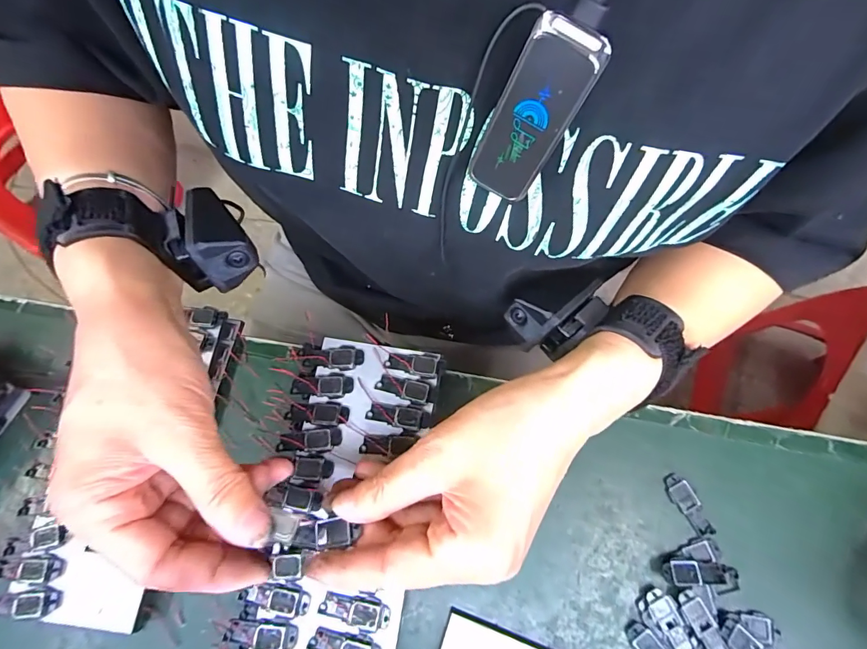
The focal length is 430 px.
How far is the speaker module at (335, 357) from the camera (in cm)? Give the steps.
Edges: (299, 357), (364, 358)
Physical size ≈ 4.3 cm
Size in pixels = sqrt((364 - 299)^2 + (358 - 357)^2) = 65 px
Distance = focal length * physical size / size in pixels = 430 * 4.3 / 65 = 28.4 cm
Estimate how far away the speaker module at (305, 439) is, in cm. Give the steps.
Edges: (277, 444), (342, 438)
Physical size ≈ 4.1 cm
Size in pixels = sqrt((342 - 277)^2 + (444 - 438)^2) = 65 px
Distance = focal length * physical size / size in pixels = 430 * 4.1 / 65 = 27.1 cm
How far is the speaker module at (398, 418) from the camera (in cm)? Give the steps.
Edges: (369, 409), (429, 423)
Physical size ≈ 3.9 cm
Size in pixels = sqrt((429 - 369)^2 + (423 - 409)^2) = 62 px
Distance = focal length * physical size / size in pixels = 430 * 3.9 / 62 = 27.0 cm
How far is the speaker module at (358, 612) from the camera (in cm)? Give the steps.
Edges: (325, 596), (389, 622)
Physical size ≈ 3.9 cm
Size in pixels = sqrt((389 - 325)^2 + (622 - 596)^2) = 69 px
Distance = focal length * physical size / size in pixels = 430 * 3.9 / 69 = 24.3 cm
